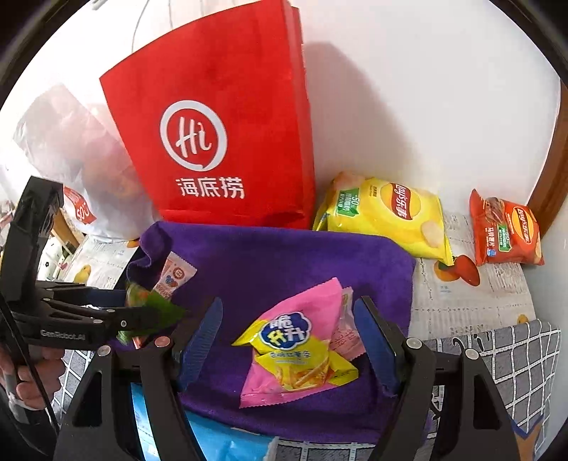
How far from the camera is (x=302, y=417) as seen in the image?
14.0cm

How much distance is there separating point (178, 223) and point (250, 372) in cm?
22.0

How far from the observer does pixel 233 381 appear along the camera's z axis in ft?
0.553

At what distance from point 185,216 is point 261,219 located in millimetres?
118

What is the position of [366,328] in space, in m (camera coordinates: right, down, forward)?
(0.036, 0.041, 0.093)

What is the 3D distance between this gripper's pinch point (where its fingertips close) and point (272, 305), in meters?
0.100

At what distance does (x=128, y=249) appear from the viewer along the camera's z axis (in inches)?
11.92

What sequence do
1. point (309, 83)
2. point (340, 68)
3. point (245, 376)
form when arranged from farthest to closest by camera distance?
point (309, 83)
point (340, 68)
point (245, 376)

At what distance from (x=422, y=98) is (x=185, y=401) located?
41.6cm

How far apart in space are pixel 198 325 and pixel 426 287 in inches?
9.74

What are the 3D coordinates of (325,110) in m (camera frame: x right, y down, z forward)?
(0.048, -0.170, 0.246)

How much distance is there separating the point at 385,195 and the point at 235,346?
0.832ft

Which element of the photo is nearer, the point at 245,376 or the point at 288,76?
the point at 288,76

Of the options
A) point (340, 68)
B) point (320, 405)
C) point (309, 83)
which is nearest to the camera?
point (320, 405)

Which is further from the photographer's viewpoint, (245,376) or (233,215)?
(233,215)

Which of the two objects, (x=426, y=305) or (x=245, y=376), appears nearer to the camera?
(x=245, y=376)

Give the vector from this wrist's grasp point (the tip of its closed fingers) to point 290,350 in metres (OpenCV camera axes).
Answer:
(0.000, 0.039, 0.007)

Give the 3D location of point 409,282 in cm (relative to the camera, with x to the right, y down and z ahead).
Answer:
(12.3, 4.3, 19.5)

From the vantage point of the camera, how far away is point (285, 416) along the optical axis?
0.141 metres

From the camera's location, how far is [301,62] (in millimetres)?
150

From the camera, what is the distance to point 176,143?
0.197 metres

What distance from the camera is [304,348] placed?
0.136 meters

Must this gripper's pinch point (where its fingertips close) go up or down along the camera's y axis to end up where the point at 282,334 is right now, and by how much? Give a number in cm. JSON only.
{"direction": "down", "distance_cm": 3.0}

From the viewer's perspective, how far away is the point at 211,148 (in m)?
0.195

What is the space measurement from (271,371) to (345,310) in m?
0.086

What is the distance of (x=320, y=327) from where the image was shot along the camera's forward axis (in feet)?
0.482

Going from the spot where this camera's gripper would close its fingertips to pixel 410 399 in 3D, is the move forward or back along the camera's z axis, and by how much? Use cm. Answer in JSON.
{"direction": "back", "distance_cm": 8.5}
